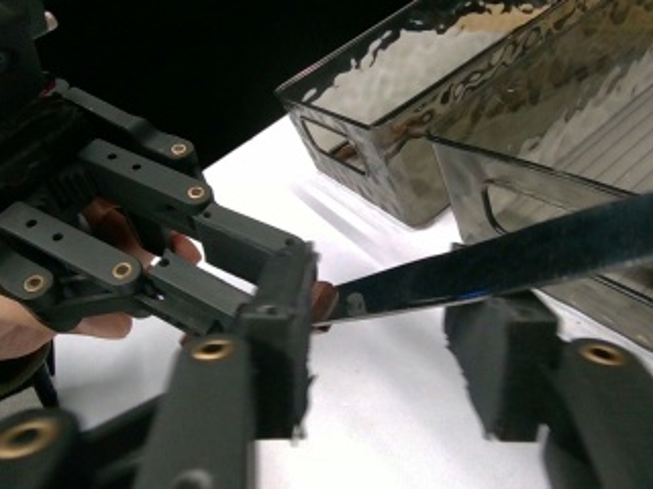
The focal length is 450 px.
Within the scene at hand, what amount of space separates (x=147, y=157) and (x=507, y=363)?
137mm

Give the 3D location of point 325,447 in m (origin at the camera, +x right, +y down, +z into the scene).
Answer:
(0.000, 0.092, 0.201)

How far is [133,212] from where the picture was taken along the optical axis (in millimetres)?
160

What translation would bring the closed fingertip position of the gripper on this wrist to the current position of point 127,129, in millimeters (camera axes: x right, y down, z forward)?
(-81, -47, 44)

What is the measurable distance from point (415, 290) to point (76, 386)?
31.5 centimetres

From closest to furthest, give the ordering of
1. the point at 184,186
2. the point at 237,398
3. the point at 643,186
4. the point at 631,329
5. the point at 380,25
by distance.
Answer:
the point at 237,398 < the point at 184,186 < the point at 631,329 < the point at 643,186 < the point at 380,25

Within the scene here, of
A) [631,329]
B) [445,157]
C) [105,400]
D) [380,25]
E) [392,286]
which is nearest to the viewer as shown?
[392,286]

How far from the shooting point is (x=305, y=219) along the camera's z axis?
1.134 feet

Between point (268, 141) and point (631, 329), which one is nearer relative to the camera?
point (631, 329)

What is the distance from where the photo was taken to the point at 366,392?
21.2 centimetres

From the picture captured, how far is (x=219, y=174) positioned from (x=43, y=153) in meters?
0.339

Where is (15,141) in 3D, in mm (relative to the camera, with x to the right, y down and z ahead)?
(-101, -33, 145)

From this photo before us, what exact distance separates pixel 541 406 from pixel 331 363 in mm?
173

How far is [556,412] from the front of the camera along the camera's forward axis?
63 mm

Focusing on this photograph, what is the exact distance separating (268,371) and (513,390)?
39 millimetres

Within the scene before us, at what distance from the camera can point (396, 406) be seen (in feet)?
0.657

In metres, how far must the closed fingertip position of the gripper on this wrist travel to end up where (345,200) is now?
0.231

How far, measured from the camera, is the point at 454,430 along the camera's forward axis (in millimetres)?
181

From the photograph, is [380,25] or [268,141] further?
[268,141]

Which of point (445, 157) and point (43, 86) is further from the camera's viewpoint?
point (445, 157)

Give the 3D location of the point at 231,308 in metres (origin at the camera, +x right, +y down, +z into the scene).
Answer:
(-0.025, 0.017, 0.117)

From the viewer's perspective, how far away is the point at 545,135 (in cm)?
25.6

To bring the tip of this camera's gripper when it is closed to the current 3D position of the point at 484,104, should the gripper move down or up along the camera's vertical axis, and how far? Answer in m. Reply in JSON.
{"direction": "up", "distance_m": 0.077}

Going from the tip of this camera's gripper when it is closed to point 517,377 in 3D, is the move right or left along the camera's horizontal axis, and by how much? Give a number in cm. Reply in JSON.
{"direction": "right", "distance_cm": 1.8}

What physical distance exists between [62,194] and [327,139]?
216 millimetres

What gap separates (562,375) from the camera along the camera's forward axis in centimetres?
6.2

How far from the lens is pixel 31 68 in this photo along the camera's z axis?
14.8 centimetres
